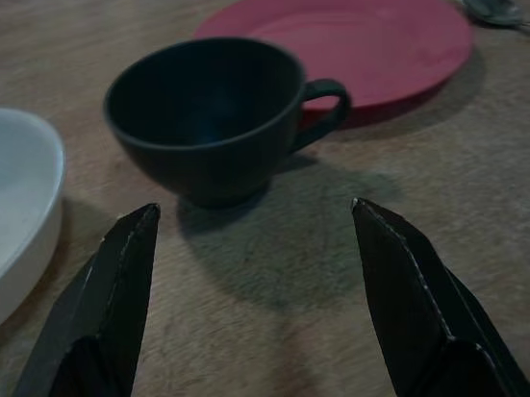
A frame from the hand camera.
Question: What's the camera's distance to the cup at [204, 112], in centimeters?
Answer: 23.0 centimeters

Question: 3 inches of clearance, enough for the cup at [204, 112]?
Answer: no

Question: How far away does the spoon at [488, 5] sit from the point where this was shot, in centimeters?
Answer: 32.1 centimeters

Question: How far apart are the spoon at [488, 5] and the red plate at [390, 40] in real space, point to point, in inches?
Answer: 3.3 inches

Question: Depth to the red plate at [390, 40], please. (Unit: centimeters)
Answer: 31.8 centimeters

